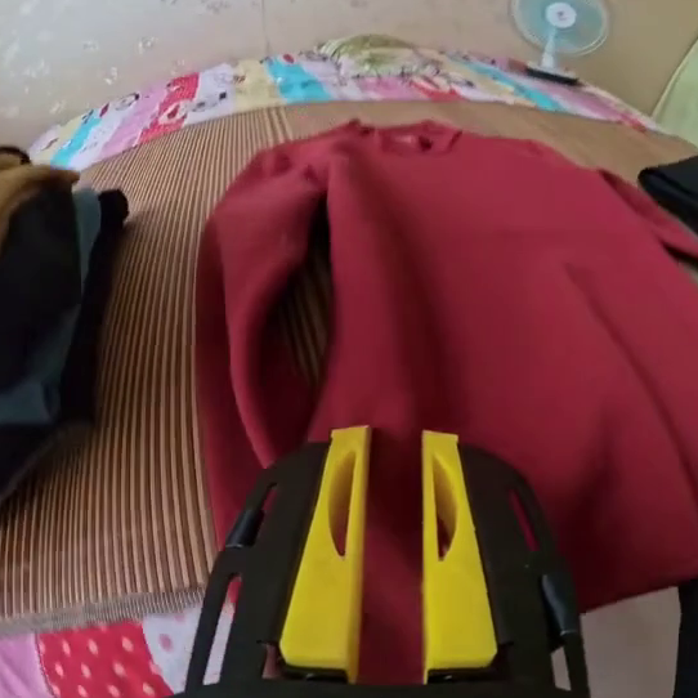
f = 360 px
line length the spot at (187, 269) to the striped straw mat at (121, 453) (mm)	174
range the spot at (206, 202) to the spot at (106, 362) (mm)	215
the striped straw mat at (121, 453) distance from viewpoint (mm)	212
